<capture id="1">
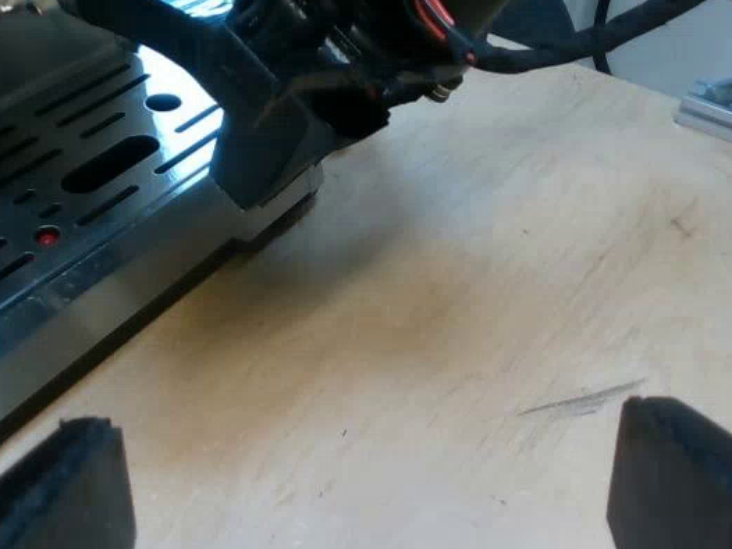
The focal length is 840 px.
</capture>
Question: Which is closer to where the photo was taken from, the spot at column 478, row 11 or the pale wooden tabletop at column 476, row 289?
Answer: The spot at column 478, row 11.

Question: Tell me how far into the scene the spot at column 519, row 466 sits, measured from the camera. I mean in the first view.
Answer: 36.3cm.

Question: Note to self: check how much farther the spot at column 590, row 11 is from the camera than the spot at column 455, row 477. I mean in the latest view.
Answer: 101.7cm.

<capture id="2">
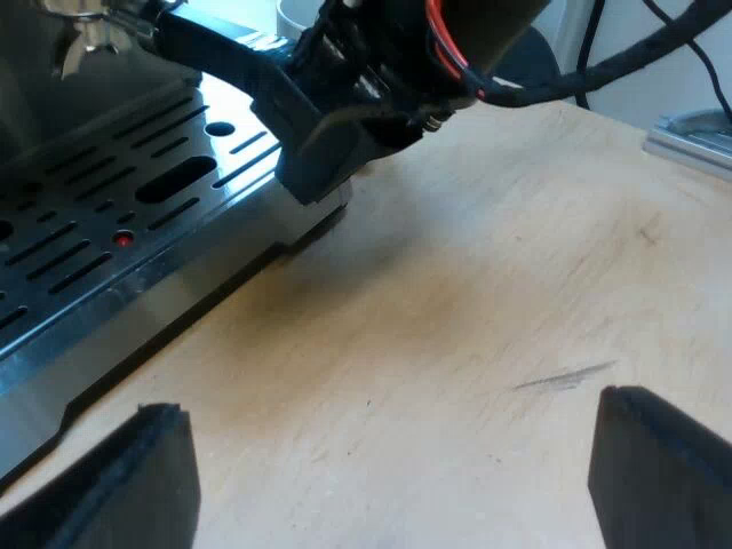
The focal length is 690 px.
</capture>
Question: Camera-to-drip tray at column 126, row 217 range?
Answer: 37.2cm.

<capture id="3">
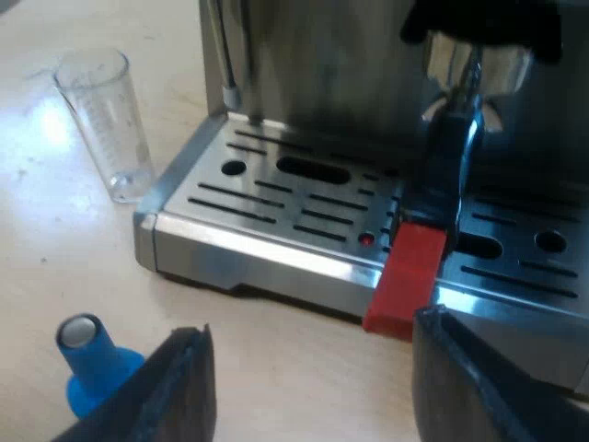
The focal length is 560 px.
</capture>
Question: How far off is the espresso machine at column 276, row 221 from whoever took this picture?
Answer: 37.7cm.

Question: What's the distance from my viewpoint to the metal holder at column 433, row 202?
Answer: 23.4cm.

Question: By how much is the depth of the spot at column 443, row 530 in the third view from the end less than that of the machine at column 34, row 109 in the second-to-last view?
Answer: 5.3cm.

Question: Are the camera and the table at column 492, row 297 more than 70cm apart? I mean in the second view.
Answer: No.

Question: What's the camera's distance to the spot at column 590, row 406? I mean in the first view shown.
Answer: 39.3cm.

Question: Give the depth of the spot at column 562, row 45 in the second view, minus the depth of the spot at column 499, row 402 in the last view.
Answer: 119.8cm.

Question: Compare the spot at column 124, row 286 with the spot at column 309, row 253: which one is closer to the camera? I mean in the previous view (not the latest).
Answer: The spot at column 124, row 286.

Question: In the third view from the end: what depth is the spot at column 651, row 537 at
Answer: 10.8cm.

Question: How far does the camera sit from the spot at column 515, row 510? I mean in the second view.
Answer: 32.9cm.

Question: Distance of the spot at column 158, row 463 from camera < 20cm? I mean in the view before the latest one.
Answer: Yes.

